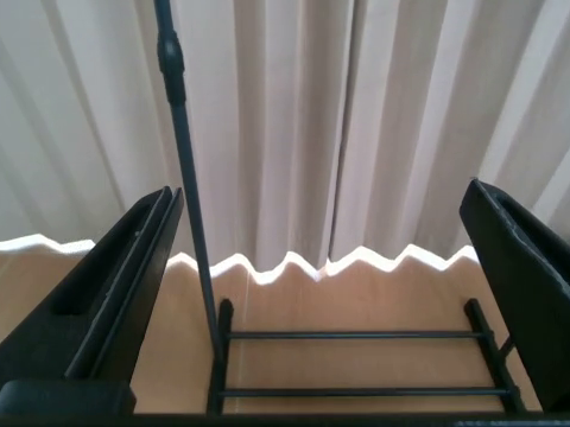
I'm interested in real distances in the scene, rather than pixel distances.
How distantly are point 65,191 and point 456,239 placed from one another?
1225 mm

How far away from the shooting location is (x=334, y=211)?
1.133 m

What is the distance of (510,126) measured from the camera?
1017 millimetres

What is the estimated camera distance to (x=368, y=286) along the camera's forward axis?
126.5cm

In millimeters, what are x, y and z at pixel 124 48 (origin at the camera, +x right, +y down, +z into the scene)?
(-361, -373, 876)

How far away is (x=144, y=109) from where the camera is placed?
97.8 cm

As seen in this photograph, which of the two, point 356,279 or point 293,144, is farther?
point 356,279

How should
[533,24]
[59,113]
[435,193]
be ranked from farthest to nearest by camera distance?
[435,193], [59,113], [533,24]

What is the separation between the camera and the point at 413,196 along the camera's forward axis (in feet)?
3.767

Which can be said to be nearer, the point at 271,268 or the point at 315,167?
the point at 315,167

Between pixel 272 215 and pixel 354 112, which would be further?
pixel 272 215

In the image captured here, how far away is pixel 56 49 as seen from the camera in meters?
0.879

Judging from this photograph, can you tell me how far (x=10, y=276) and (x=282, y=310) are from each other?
2.968 feet

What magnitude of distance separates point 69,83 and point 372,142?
30.09 inches

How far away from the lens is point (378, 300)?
4.012 ft

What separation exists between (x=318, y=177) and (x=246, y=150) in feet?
0.684

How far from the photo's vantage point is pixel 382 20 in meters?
0.823

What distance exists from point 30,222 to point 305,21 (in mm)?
1082

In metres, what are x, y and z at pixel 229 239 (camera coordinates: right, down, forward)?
(-0.175, 0.080, 1.245)

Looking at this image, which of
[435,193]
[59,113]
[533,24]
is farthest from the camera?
[435,193]

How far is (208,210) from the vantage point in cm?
115.3

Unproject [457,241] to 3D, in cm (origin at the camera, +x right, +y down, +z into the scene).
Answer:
(55.8, 8.9, 123.9)

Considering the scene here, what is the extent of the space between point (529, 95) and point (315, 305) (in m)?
0.825
